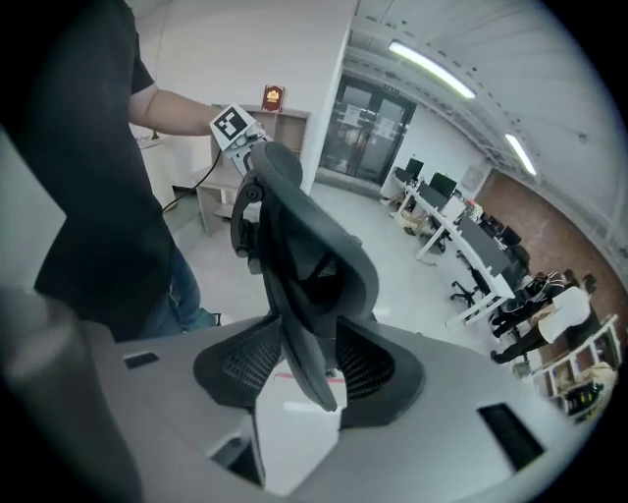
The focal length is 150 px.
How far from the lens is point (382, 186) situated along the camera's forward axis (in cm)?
375.8

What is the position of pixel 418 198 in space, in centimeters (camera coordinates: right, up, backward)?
(195.8, 85.4, -227.9)

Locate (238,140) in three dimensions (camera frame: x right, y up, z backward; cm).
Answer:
(-15.9, 23.4, -27.2)

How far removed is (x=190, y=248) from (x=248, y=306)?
3.092 ft

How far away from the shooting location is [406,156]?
10.112 feet

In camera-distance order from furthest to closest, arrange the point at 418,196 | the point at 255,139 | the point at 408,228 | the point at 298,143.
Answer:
the point at 408,228, the point at 418,196, the point at 298,143, the point at 255,139

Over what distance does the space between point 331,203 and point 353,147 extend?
1802mm

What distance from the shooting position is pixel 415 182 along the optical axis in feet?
8.636

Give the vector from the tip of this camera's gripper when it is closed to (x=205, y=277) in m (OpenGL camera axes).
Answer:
(-0.944, -0.233, -1.068)

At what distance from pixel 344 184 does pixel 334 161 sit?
67.6 centimetres

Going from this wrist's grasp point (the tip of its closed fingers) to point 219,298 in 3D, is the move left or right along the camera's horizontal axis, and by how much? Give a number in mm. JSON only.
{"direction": "left", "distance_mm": 747}

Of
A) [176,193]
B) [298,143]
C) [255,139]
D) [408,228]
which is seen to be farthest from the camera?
[408,228]

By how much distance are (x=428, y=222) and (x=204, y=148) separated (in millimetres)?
4050

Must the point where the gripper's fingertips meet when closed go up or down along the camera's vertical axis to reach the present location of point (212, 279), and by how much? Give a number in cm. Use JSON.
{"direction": "down", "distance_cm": 24.8}

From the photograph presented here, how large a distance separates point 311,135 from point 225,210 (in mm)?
1245

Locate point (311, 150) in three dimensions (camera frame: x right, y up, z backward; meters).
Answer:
(0.011, 0.844, -1.186)

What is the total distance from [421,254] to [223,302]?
2763mm

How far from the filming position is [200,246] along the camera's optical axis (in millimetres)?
1401

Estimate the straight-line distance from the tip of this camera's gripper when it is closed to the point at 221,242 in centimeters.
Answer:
171.6

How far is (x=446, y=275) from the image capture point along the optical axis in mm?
2031

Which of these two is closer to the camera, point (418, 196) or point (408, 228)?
point (418, 196)

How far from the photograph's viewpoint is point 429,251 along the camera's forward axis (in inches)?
97.04

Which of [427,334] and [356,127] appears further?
[356,127]

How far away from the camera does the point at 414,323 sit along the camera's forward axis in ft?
4.325

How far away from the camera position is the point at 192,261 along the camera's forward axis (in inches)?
48.96

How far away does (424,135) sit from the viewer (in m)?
2.614

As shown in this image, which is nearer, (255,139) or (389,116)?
(255,139)
